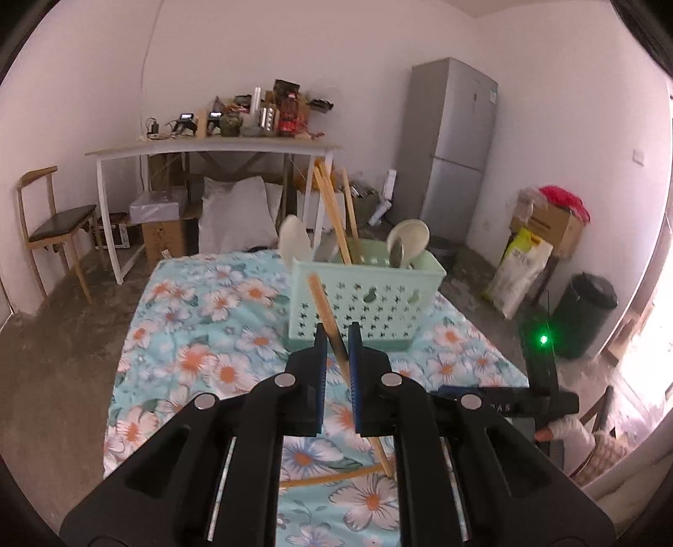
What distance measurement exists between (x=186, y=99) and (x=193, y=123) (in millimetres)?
908

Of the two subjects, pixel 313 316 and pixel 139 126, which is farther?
pixel 139 126

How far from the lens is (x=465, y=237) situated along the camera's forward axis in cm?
226.1

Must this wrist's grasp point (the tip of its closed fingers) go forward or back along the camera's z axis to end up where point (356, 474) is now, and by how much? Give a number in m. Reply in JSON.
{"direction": "forward", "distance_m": 0.056}

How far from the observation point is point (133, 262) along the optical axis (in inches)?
47.51

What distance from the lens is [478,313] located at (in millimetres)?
1353

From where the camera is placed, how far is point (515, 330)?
4.033 ft

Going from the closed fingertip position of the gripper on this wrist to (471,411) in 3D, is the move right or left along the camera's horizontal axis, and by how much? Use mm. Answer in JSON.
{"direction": "right", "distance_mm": 41}

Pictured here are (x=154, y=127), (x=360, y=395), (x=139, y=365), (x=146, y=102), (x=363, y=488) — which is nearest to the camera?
(x=360, y=395)

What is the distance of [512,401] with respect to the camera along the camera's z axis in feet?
0.586

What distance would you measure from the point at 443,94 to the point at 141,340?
2.200m

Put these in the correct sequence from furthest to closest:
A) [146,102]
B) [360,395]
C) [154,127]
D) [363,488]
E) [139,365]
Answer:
[146,102] → [154,127] → [139,365] → [363,488] → [360,395]

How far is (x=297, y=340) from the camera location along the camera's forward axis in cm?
32.5

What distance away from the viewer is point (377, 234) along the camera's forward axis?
217.0cm

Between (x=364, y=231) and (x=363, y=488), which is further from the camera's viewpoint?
(x=364, y=231)

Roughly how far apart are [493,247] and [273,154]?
201.1 centimetres

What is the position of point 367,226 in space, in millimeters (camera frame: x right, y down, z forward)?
(261, -374, 2304)

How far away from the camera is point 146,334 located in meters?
0.286

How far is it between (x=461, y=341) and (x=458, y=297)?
4.026ft

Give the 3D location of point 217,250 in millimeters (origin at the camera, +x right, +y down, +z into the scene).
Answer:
(-728, -103, 1440)

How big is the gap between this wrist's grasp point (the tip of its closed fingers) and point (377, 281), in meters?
0.164

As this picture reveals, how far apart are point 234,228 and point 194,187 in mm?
592

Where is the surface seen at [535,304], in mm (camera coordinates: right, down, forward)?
(1474, 278, 1507)

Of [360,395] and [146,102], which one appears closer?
[360,395]

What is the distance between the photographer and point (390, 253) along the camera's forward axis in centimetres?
30.4

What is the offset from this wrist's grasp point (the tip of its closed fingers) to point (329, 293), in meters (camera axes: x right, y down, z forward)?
(-0.010, -0.006, 0.157)

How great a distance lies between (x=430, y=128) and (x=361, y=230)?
1.045m
